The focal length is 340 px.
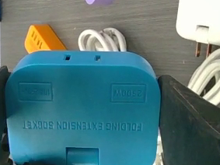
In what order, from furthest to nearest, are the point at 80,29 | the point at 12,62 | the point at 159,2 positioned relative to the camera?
the point at 12,62
the point at 80,29
the point at 159,2

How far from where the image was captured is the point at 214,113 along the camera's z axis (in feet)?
0.334

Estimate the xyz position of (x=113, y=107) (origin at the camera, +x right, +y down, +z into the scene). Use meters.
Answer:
(0.001, 0.010, 0.139)

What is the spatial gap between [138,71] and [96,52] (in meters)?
0.022

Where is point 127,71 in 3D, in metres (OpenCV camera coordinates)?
(0.006, -0.005, 0.133)

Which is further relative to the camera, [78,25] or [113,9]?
[78,25]

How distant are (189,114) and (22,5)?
58.8 cm

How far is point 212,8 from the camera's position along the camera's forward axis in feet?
1.079

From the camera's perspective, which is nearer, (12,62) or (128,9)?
(128,9)

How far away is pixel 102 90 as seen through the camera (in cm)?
13.6

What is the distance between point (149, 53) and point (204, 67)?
0.307ft

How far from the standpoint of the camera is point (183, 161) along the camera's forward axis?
111mm

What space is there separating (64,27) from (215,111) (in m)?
0.460

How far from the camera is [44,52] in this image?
0.471ft

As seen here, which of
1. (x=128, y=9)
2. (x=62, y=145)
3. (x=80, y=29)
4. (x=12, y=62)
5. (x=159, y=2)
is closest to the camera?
(x=62, y=145)

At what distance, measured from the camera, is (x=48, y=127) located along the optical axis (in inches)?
5.62

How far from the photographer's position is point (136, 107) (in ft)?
0.455

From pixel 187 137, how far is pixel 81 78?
0.049m

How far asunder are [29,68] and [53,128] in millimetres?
28

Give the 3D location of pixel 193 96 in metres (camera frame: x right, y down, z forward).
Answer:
(0.028, 0.004, 0.118)

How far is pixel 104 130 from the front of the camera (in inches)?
5.63

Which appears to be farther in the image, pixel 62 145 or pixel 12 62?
pixel 12 62

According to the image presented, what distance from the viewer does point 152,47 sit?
16.15 inches
